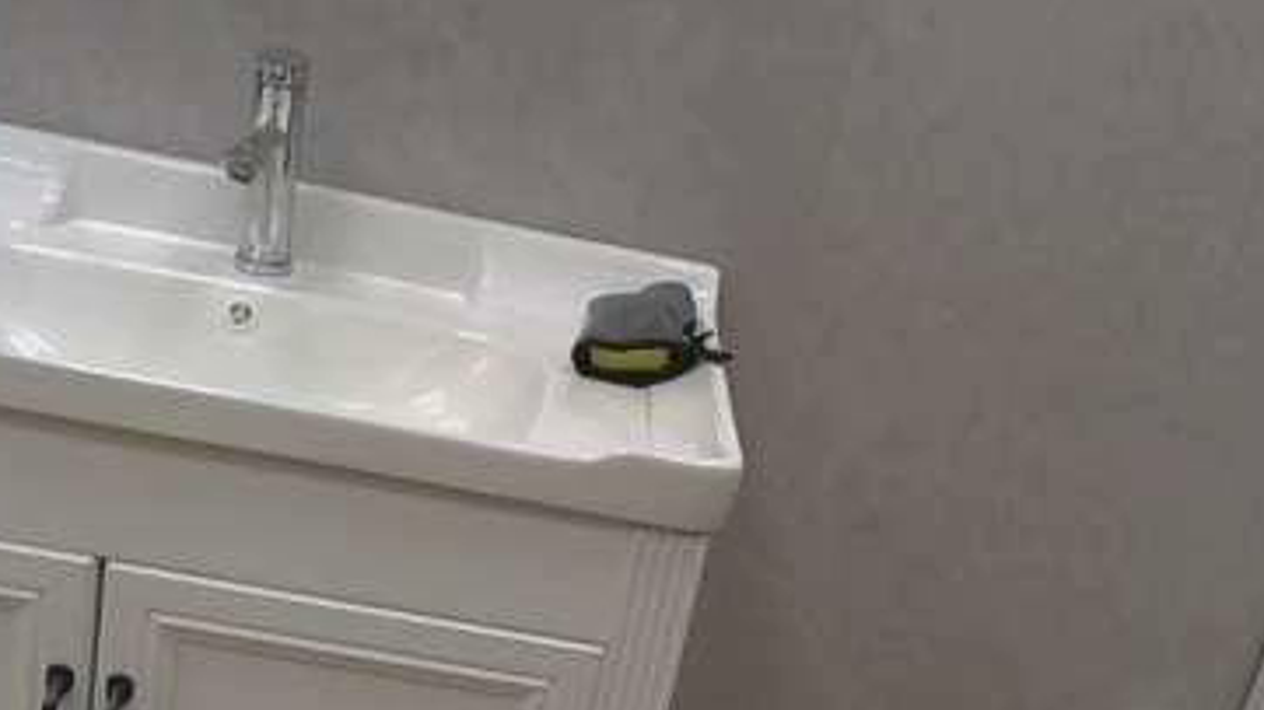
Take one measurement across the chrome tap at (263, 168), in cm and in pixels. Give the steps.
Physical size ≈ 19.2 cm
Edge pixels: (258, 274), (269, 51)
Apparent size = sqrt((269 - 258)^2 + (274 - 51)^2) = 223 px
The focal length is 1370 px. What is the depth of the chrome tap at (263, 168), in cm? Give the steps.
Distance from the camera = focal length * physical size / apparent size = 1370 * 19.2 / 223 = 118.0 cm
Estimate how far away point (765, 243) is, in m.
1.288
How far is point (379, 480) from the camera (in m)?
0.855
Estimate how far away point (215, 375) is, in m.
1.133
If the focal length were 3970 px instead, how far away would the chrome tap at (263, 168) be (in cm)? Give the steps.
Distance from the camera = focal length * physical size / apparent size = 3970 * 19.2 / 223 = 341.8 cm
